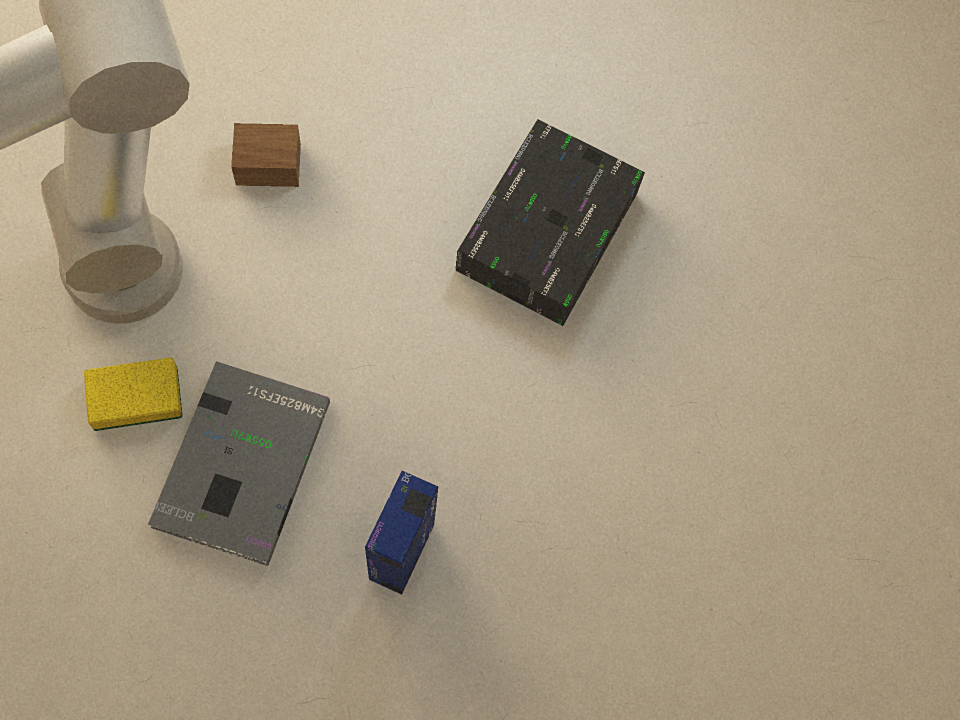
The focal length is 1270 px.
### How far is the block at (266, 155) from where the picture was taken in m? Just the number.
1.57

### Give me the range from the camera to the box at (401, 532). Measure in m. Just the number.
1.28

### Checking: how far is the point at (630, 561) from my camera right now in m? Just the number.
1.46

